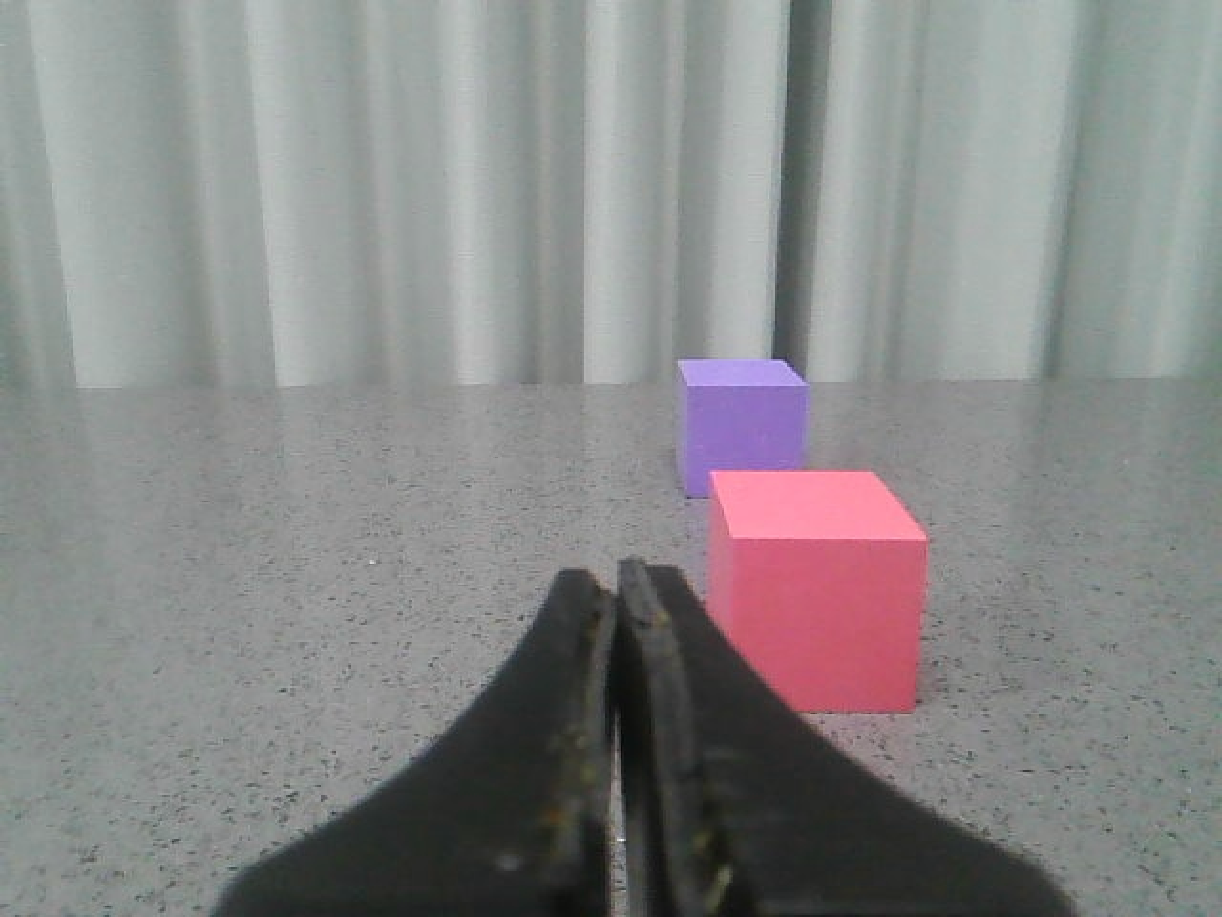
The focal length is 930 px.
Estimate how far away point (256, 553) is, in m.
0.420
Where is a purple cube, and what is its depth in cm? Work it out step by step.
Position in the image: (739, 405)
Edge pixels: (678, 427), (804, 427)
Size in the image = 804 − 678 = 126 px
True size ≈ 6.4 cm
Depth = focal length × true size ÷ size in the image = 930 × 6.4 ÷ 126 = 47.2 cm
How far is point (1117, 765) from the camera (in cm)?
27.8
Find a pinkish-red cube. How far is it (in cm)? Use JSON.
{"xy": [816, 553], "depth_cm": 28.6}
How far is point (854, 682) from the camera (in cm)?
29.9
